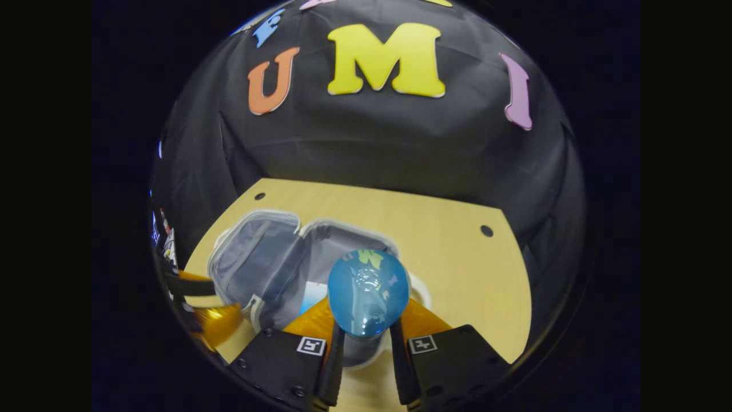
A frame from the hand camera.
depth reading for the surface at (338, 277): 9.2 centimeters
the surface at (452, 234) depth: 46.5 centimeters
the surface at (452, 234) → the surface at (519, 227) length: 52.5 centimeters
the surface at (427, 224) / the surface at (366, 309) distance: 46.1 centimeters
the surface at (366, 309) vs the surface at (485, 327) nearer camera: the surface at (366, 309)
